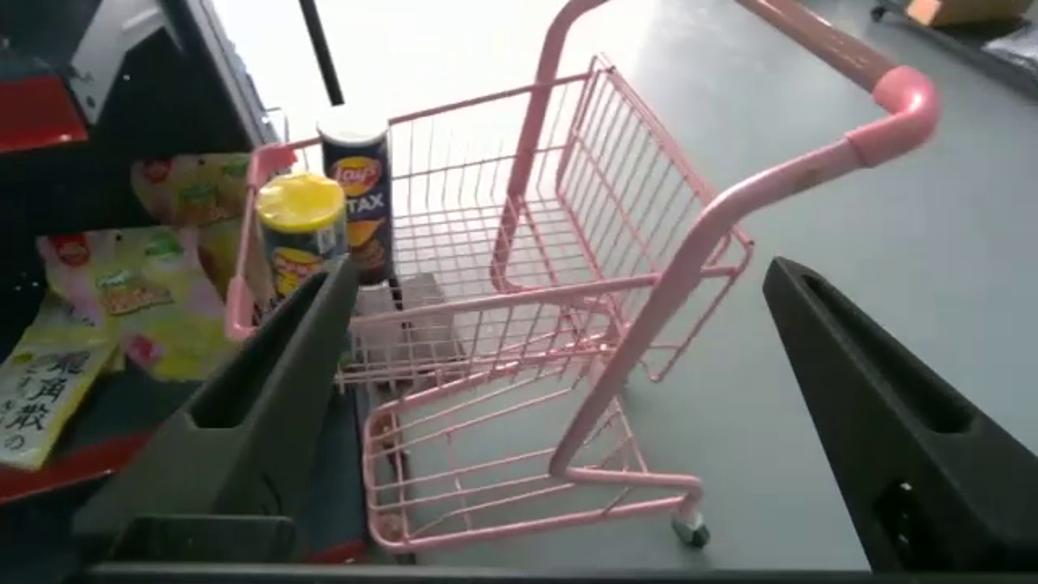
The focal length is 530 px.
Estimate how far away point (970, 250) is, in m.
1.606
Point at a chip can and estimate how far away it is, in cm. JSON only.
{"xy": [351, 128], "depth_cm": 52.2}
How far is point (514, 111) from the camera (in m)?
2.141
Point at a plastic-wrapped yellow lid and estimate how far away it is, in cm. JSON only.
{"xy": [300, 203], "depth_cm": 42.0}
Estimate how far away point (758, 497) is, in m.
1.129
